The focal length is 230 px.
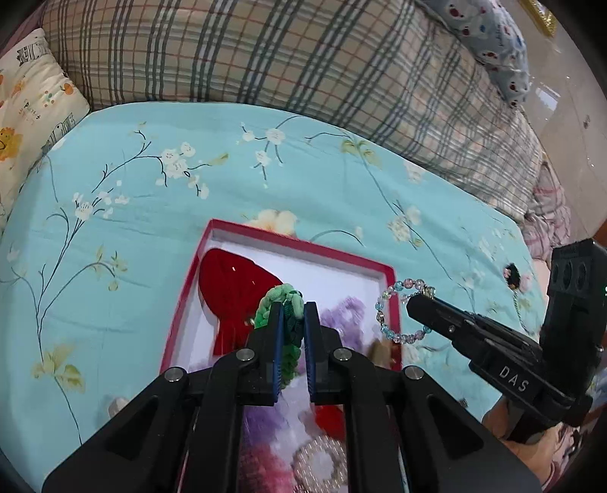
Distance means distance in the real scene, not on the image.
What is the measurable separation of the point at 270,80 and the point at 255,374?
35.8cm

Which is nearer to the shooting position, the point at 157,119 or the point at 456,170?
the point at 157,119

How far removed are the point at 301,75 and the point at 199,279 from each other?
30.6 centimetres

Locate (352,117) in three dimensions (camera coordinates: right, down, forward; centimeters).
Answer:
(9.9, -21.8, 33.5)

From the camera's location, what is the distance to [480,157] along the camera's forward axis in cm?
42.0

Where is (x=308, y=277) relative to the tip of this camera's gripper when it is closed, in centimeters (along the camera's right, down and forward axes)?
(1.7, -0.6, 11.4)

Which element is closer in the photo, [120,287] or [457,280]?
[120,287]

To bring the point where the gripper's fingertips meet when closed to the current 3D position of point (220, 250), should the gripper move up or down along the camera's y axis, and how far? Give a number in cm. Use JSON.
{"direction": "up", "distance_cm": 3.5}

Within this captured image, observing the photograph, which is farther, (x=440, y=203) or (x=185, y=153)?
(x=440, y=203)

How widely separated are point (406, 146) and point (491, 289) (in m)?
0.325

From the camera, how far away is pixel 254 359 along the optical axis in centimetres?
7.6

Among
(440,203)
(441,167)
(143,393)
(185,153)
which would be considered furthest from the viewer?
(441,167)

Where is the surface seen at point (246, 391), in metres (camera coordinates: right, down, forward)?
(-0.015, 0.045, 0.064)

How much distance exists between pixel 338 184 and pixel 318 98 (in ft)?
0.481

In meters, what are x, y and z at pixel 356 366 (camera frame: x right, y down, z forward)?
(0.022, 0.040, 0.071)

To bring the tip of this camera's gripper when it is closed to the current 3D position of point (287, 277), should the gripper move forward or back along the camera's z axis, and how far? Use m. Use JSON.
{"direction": "forward", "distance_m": 0.107}

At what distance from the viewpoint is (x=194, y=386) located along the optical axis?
6.4 cm

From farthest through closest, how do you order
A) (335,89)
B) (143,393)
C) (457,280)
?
1. (457,280)
2. (335,89)
3. (143,393)

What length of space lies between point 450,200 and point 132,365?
567 millimetres

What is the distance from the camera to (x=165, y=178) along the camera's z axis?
0.230 meters

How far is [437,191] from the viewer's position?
1.303 ft

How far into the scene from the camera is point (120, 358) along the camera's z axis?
144mm

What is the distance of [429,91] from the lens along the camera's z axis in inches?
11.77

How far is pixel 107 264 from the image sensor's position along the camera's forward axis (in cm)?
17.7

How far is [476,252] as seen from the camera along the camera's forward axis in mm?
355

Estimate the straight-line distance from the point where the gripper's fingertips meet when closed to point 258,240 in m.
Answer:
0.118

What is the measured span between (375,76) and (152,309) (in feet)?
1.358
